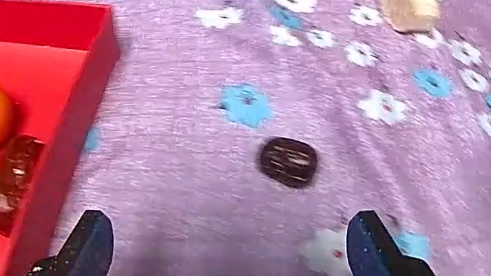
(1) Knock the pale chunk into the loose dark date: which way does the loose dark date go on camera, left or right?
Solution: left
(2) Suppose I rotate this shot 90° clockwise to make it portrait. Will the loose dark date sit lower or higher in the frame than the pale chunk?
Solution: higher
